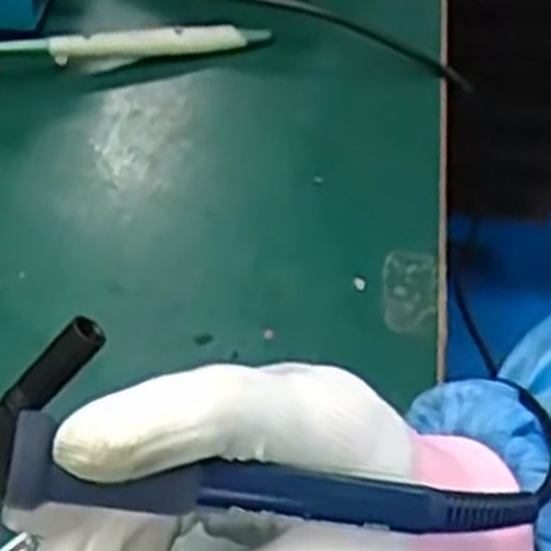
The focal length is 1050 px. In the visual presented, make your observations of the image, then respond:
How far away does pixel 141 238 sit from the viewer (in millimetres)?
443

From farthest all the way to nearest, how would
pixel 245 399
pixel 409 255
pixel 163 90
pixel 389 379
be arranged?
pixel 163 90, pixel 409 255, pixel 389 379, pixel 245 399

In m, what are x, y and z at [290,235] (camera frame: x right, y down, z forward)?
(0.007, -0.017, 0.459)

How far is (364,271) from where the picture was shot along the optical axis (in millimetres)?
441

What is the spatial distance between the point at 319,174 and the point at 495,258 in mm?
949

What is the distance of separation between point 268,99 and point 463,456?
0.858 ft

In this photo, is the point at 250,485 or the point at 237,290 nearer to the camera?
the point at 250,485

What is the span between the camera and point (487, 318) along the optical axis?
1.447 metres

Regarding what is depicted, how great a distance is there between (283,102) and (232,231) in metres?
0.102

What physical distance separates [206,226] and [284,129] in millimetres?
87

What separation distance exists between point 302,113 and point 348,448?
11.08 inches

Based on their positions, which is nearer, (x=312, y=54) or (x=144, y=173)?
(x=144, y=173)

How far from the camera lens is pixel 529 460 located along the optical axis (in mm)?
318

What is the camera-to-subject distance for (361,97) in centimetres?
53.4

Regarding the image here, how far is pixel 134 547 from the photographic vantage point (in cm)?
28.8

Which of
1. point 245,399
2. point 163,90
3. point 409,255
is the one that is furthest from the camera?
point 163,90

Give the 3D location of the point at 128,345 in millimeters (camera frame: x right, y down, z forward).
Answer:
(-58, 28, 416)

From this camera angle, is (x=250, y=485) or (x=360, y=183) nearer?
(x=250, y=485)

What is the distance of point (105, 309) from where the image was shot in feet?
1.389

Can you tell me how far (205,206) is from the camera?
46.2 cm

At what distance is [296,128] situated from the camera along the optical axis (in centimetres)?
52.1

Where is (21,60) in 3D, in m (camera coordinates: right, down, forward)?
(-0.130, -0.110, 0.532)

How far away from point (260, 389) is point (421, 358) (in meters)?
0.161
